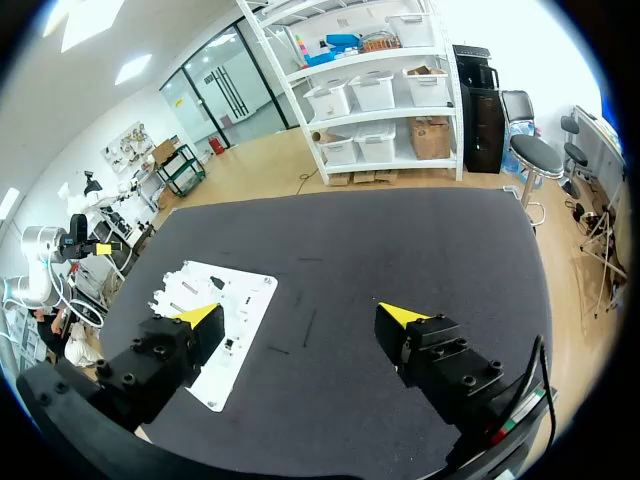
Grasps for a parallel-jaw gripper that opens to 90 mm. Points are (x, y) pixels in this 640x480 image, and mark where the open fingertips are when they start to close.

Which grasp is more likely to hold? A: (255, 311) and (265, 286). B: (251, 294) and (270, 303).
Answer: B

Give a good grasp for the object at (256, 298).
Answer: [[242, 300], [271, 318]]

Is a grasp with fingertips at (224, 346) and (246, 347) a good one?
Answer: Yes

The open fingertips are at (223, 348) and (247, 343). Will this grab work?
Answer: Yes

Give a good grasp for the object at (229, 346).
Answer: [[232, 358], [241, 333]]

